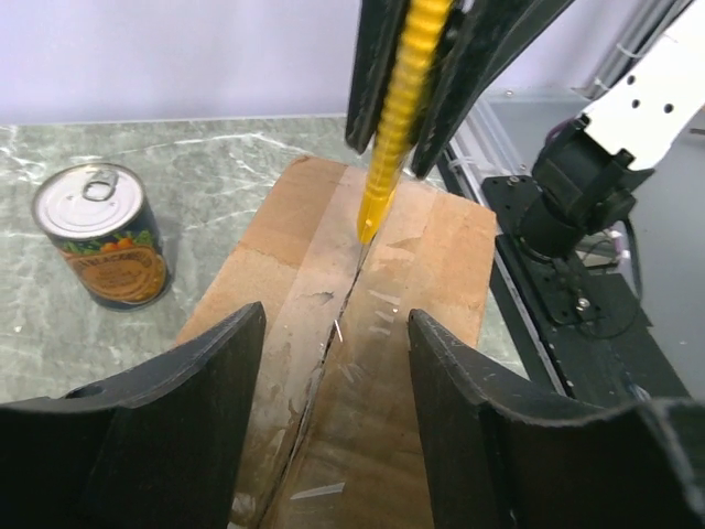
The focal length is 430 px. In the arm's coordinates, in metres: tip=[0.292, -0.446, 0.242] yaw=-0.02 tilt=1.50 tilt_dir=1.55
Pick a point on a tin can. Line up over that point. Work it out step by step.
Tin can: at (91, 208)
Going straight down, the gripper lands at: (333, 323)
Error right in the image ≈ -0.174 m
Error up in the image ≈ 0.139 m
Image right, in the arm's axes = (cos(yaw), sin(yaw)) = (cos(-0.02), sin(-0.02)) = (1.000, -0.020)
Image up, in the arm's axes = (-sin(yaw), cos(yaw)) = (0.020, 1.000)
Move = error right × image right + error up × image up = -0.174 × (1.000, -0.020) + 0.139 × (0.020, 1.000) = (-0.171, 0.142) m
Goal = tip + move = (0.292, -0.446) + (-0.171, 0.142) = (0.121, -0.304) m
Length of the move = √((-0.171)² + 0.142²) = 0.222 m
Lined up before the move (within 0.02 m)? 0.222 ≥ 0.02, so no
